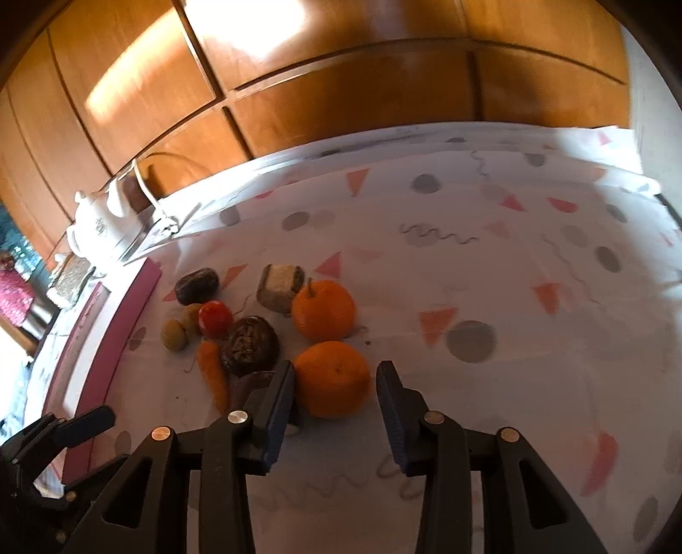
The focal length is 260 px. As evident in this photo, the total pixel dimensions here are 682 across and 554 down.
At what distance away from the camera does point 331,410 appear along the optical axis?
0.116 metres

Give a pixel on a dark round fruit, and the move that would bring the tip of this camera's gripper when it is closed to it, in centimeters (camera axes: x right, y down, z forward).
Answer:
(252,345), offset (-5.2, -0.7, 2.6)

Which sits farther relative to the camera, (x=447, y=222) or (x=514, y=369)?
(x=447, y=222)

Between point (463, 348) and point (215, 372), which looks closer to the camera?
point (463, 348)

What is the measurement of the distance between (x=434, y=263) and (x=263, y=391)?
146 millimetres

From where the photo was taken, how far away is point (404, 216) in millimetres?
223

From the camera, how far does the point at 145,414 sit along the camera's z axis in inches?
6.25

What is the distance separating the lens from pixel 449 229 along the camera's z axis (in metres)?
0.199

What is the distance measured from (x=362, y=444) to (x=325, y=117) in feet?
1.353

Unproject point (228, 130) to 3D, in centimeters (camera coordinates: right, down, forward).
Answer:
(-18.4, -28.7, 35.7)

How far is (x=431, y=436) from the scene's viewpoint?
0.231ft

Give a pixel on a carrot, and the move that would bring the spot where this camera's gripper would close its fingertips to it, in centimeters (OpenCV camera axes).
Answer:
[213, 375], offset (-8.2, 1.6, 2.8)

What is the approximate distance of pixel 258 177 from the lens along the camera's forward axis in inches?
14.83

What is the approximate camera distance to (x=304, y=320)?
153mm

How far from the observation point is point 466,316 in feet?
0.480

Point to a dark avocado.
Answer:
[198,286]

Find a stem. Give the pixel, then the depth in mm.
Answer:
(310,289), 152 mm

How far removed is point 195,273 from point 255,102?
302mm

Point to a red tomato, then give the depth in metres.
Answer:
(215, 318), 0.182 metres

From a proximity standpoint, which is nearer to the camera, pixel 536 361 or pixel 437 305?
pixel 536 361

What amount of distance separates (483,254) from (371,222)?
103 millimetres

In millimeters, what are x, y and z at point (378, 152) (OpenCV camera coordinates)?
(58, -198, 315)
